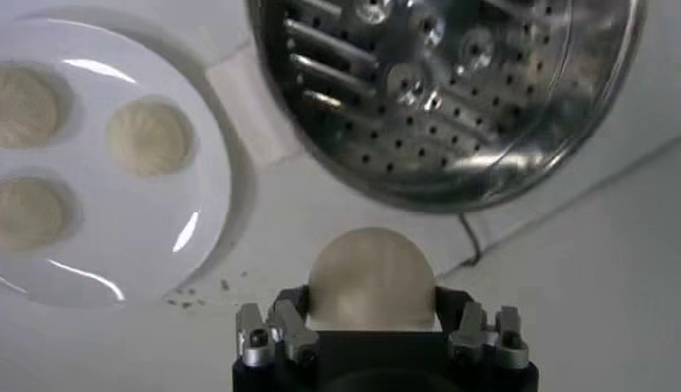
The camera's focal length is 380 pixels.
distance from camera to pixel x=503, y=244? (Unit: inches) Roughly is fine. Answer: approx. 22 inches
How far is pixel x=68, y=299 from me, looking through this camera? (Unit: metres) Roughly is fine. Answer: approx. 0.47 metres
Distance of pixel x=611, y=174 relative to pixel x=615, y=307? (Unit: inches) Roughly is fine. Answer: approx. 9 inches
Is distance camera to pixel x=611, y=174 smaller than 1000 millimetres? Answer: yes
